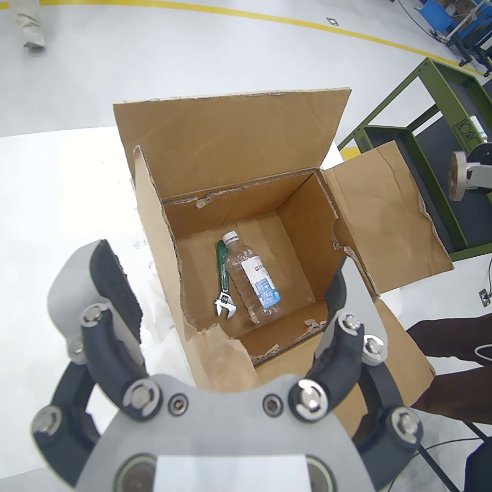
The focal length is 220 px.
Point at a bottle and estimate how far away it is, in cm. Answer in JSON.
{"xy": [254, 284], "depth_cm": 39.7}
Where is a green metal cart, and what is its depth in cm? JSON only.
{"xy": [450, 117], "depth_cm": 64.4}
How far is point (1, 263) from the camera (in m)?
0.356
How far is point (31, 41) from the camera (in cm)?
112.8
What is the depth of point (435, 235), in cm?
35.0
